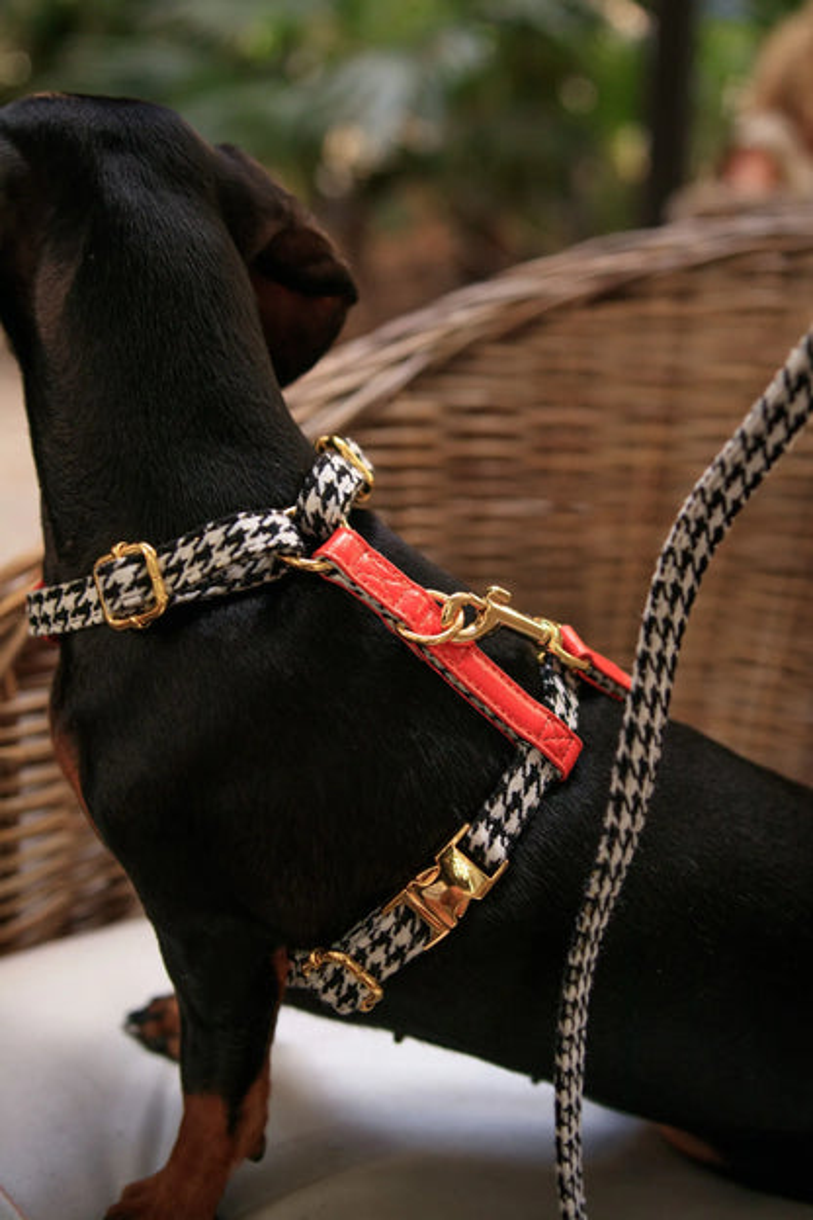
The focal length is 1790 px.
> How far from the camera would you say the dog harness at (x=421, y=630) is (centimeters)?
63.0 cm
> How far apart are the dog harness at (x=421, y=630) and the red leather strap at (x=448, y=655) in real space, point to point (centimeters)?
1.3 cm
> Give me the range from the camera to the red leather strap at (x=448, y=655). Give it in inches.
24.9 in
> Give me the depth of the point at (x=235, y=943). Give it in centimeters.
64.3 cm
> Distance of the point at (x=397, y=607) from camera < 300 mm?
no
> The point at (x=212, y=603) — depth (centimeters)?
64.0 cm
